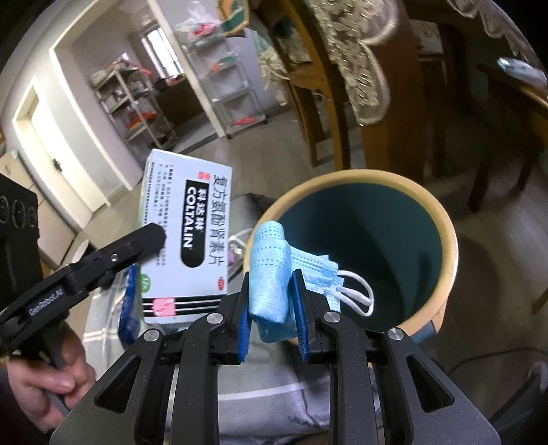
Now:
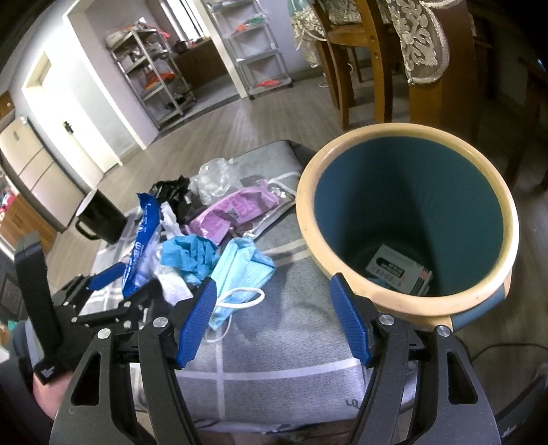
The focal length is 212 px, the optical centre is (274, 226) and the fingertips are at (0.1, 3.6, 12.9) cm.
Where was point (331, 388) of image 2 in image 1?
[276, 407]
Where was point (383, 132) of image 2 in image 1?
[328, 182]
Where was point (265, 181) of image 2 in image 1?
[227, 238]
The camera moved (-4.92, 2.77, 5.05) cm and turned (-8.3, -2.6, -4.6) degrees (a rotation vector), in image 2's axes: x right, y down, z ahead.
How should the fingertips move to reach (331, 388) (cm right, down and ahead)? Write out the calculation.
In image 1: (276, 407)
Lens distortion: too large to triangulate
Estimated depth ≈ 12.6 cm
Right of the camera ≈ 4.5 cm
Down from the camera ≈ 12.8 cm
Offset = (right, down, depth) - fingertips = (4.5, 12.8, 12.6) - (0.1, 3.6, 12.9) = (4.4, 9.2, -0.3) cm
Would the fingertips close on that exact spot? no
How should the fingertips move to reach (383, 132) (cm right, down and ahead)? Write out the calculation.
In image 1: (328, 182)
Lens distortion: too large to triangulate
Estimated depth ≈ 24.5 cm
Right of the camera ≈ 15.1 cm
Down from the camera ≈ -13.1 cm
Offset = (right, down, depth) - fingertips = (15.1, -13.1, 24.5) - (0.1, 3.6, 12.9) = (15.0, -16.7, 11.6) cm
Would the fingertips close on that exact spot? no
